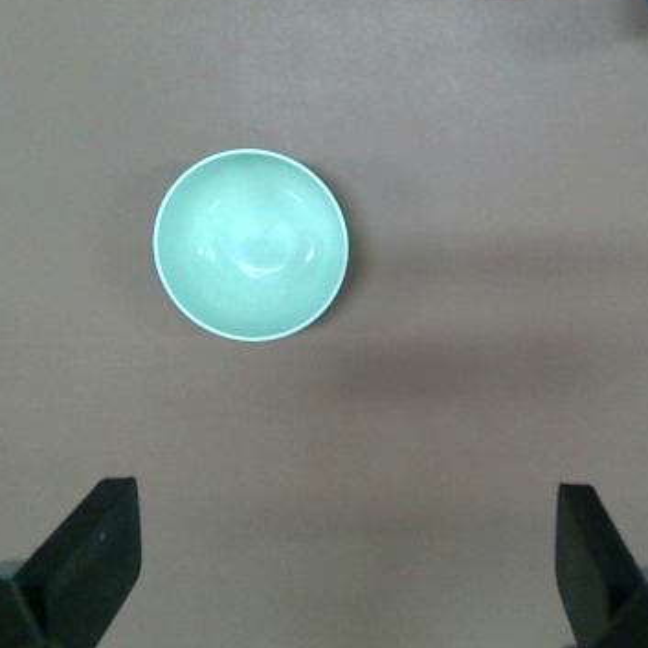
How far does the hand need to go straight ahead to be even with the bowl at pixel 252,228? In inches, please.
14.7
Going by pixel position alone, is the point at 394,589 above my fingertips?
no
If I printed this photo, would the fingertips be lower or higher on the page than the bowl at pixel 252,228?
lower
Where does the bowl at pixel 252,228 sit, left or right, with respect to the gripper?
left
